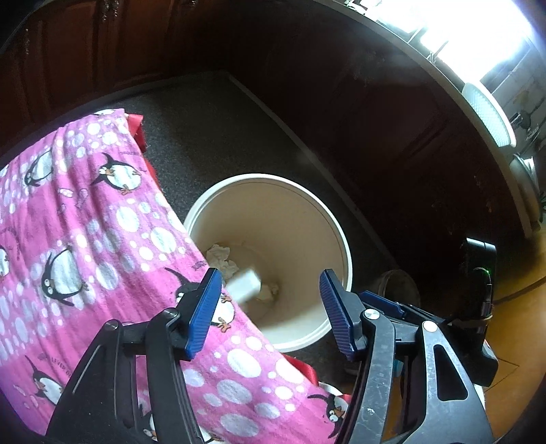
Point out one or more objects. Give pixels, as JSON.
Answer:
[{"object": "white sponge block", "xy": [245, 289]}, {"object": "pink penguin-print cloth", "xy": [68, 222]}]

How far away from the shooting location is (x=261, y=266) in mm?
519

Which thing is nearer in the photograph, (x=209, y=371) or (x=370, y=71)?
(x=209, y=371)

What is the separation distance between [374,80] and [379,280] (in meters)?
0.771

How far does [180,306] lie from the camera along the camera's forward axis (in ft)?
0.266

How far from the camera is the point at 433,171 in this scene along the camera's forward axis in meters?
0.620

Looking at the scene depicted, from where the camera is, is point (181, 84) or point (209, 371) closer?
point (209, 371)

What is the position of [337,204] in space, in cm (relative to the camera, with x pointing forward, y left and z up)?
(102.6, -34.0, 9.8)

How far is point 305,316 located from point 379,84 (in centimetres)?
83.9

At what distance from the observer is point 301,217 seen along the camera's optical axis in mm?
390

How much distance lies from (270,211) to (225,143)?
67.6 cm

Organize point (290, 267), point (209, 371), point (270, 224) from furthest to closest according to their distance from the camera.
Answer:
point (290, 267)
point (270, 224)
point (209, 371)

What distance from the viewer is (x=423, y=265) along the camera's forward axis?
32.31 inches

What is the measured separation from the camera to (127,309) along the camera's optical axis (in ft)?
0.385

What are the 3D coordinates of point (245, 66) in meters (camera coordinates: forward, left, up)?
(1.027, 0.152, 0.965)

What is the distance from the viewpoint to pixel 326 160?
39.58 inches

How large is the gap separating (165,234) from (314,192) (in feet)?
2.980

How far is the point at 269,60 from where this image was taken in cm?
90.1
